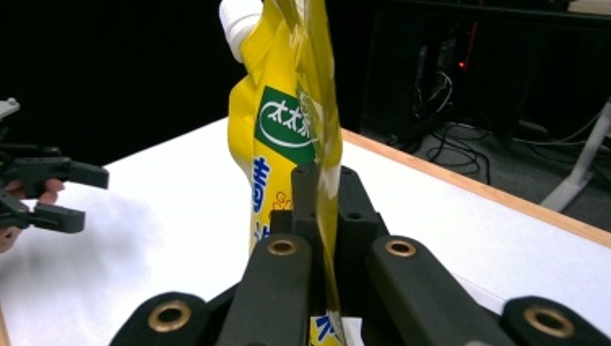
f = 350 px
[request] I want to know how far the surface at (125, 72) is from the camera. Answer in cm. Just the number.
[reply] 93.4
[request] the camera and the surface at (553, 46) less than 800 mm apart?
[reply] no
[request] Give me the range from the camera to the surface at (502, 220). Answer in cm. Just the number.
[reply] 42.2
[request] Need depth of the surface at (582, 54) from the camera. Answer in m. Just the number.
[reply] 1.509
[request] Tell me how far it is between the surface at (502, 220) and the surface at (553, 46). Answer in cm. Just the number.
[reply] 156.2
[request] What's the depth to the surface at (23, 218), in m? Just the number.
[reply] 0.289
